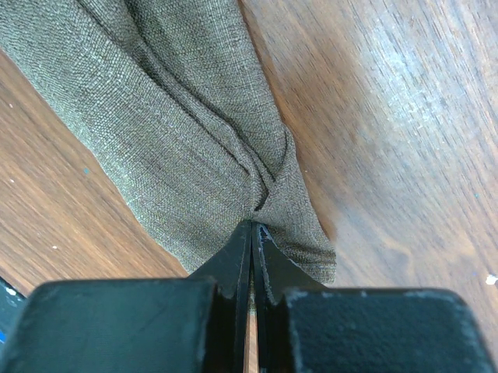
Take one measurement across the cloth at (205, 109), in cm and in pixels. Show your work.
True size ≈ 8.1 cm
Edges: (113, 182), (260, 66)
Size in the image = sqrt((260 - 113)^2 + (182 - 66)^2) = 187 px
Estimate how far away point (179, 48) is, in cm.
11.6
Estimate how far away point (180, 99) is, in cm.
12.3
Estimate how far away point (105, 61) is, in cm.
11.2
